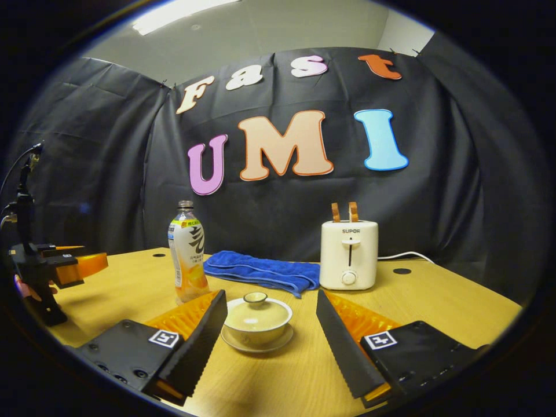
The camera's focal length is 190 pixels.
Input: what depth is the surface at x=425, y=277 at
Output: 14.0 inches.
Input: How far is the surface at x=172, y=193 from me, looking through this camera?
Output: 36.0 inches.
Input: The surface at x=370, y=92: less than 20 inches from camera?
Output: Nope.
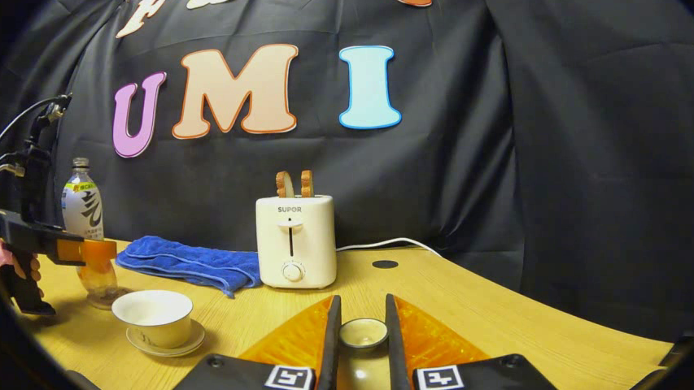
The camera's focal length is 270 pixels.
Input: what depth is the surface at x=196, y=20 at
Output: 25.5 inches.
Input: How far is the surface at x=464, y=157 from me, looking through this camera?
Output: 26.2 inches.
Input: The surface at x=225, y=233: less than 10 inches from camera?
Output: Nope.
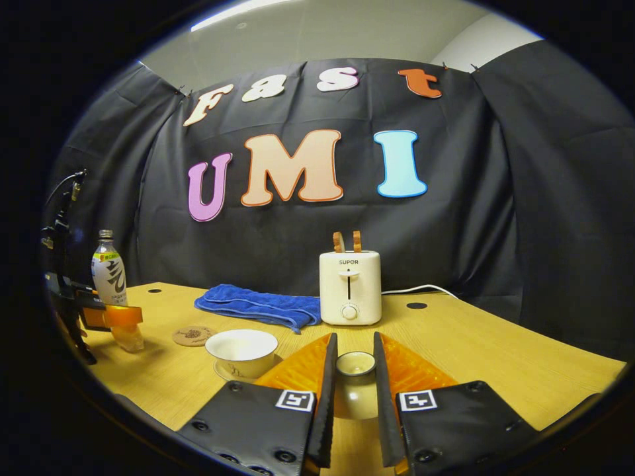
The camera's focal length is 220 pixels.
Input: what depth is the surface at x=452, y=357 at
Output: 8.5 inches.
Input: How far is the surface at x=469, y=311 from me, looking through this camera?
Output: 15.4 inches.
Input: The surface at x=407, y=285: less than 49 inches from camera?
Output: Yep.
